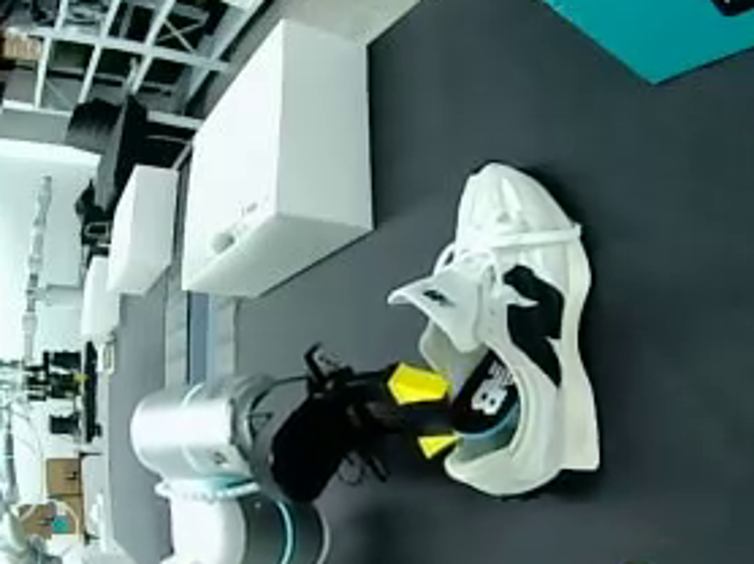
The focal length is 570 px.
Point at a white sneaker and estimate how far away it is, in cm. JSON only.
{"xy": [500, 299], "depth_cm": 43.2}
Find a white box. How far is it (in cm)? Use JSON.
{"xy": [278, 196], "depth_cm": 62.2}
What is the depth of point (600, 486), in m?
0.444
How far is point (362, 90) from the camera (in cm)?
72.5
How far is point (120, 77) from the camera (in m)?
4.190
